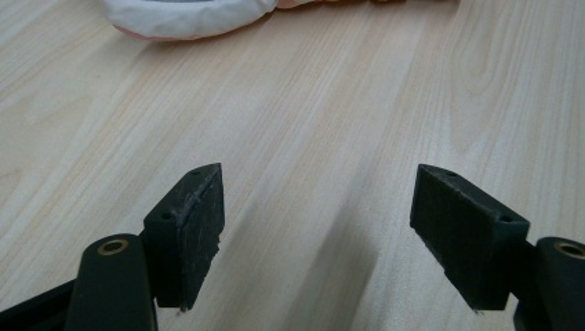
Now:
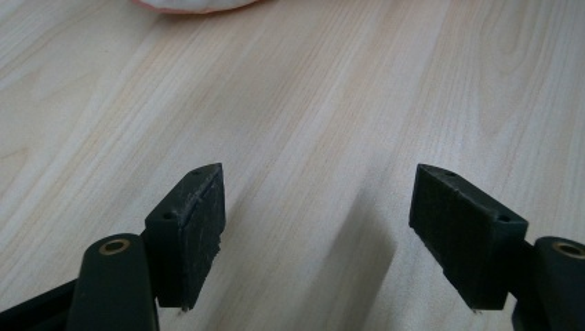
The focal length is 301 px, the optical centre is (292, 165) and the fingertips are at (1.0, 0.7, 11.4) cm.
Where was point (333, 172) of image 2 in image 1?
[312, 190]
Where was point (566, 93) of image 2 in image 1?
[530, 112]
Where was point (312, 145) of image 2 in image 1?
[293, 164]
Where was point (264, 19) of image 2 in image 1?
[248, 46]
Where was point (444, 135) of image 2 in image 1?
[418, 153]
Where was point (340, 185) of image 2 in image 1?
[320, 201]
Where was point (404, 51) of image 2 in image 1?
[381, 75]
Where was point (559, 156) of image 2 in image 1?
[525, 172]
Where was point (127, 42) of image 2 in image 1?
[119, 68]
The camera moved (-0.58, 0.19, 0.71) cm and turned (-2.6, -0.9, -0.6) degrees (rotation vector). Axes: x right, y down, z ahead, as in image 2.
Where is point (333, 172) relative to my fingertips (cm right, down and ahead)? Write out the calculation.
In image 1: (312, 190)
Lens distortion: small
Corrected for the turn = (312, 190) rotated by (2.6, 0.9, 0.6) degrees = (317, 177)
Shift in x = 317 − 333 = -16 px
Pixels from centre = 317 − 292 = 25 px
Depth = (focal length × move right − pixels from centre × move ahead) / shift = (301 × (-0.58) − 25 × 0.71) / (-16) = (-174.58 − 17.75) / (-16) = -192.33 / (-16) = 12.0 cm
Right of the camera = (x − centre x) × depth / focal length = (333 − 292) × 12.0 / 301 = 1.6 cm
Down from the camera = (y − centre y) × depth / focal length = (172 − 165) × 12.0 / 301 = 0.3 cm
Offset = (right, down, depth) − fingertips = (1.6, 0.3, 12.0) − (1.0, 0.7, 11.4) = (0.6, -0.4, 0.6) cm
Between the fingers? maybe
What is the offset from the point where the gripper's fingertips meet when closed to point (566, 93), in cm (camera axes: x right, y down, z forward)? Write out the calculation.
In image 1: (530, 112)
Lens distortion: small
Corrected for the turn = (530, 112) rotated by (2.6, 0.9, 0.6) degrees = (541, 100)
Shift in x = 541 − 566 = -25 px
Pixels from centre = 541 − 292 = 249 px
Depth = (focal length × move right − pixels from centre × move ahead) / shift = (301 × (-0.58) − 249 × 0.71) / (-25) = (-174.58 − 176.79) / (-25) = -351.37 / (-25) = 14.1 cm
Right of the camera ≈ 13.0 cm
Down from the camera ≈ -3.4 cm
Offset = (right, down, depth) − fingertips = (13.0, -3.4, 14.1) − (1.0, 0.7, 11.4) = (12.0, -4.1, 2.7) cm
Between the fingers? no
